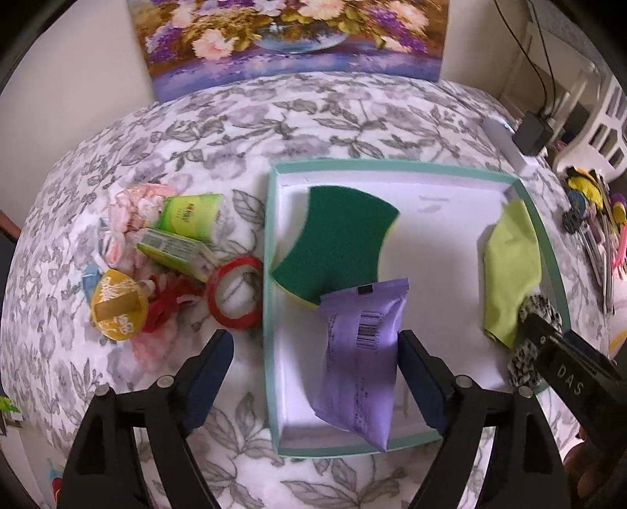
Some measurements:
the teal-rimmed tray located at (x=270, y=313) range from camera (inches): 6.3
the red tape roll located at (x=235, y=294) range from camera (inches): 7.5
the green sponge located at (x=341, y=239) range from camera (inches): 6.7
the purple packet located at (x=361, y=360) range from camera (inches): 4.3
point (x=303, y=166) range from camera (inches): 8.1
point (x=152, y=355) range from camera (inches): 6.3
